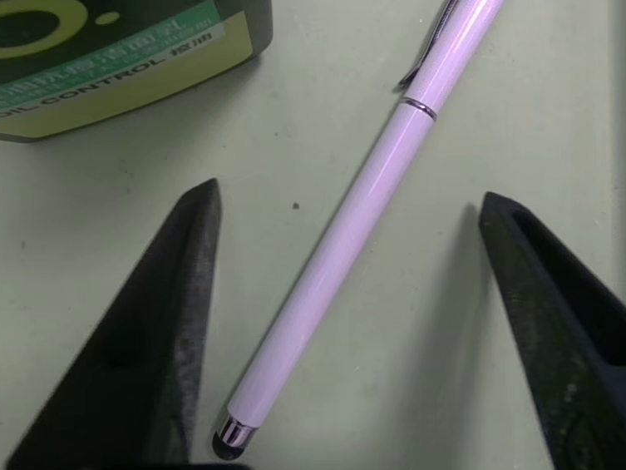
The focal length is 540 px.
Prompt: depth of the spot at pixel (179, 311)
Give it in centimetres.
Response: The depth is 9.3 centimetres.

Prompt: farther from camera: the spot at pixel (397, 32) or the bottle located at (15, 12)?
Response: That's the spot at pixel (397, 32).

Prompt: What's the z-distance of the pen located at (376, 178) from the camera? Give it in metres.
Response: That's 0.123 metres.

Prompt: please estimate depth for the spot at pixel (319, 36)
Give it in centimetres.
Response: I'd estimate 12.5 centimetres.

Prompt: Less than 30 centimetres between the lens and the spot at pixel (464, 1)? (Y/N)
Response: Y

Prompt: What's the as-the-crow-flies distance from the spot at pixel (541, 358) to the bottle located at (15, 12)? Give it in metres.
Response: Around 0.098 metres.

